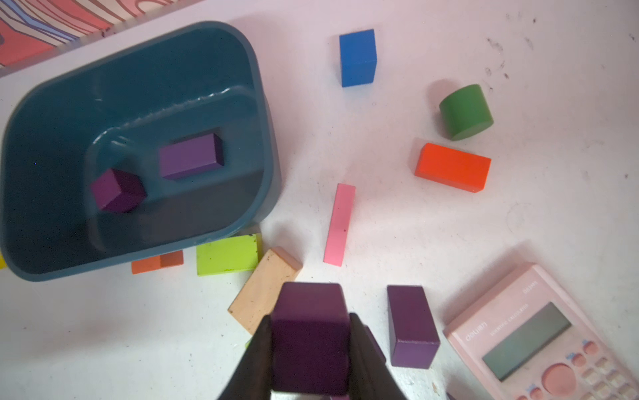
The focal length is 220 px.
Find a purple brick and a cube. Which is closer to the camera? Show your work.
Purple brick: pixel (413, 331), depth ≈ 16.2 cm
Cube: pixel (358, 52), depth ≈ 19.4 cm
Comparison: 16.2 < 19.4
Closer: purple brick
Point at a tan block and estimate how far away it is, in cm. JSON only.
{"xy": [278, 268], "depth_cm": 18.2}
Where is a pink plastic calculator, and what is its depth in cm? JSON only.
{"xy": [524, 339], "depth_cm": 15.8}
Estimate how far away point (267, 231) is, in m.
0.219
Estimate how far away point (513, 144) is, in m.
0.191
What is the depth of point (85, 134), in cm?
25.0
